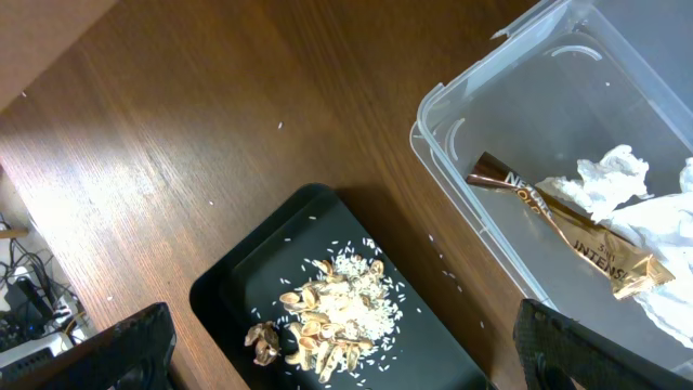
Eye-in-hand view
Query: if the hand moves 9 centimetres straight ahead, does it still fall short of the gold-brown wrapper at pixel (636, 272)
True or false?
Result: True.
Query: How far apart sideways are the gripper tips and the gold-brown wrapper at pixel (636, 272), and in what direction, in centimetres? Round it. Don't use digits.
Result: Twenty-two centimetres right.
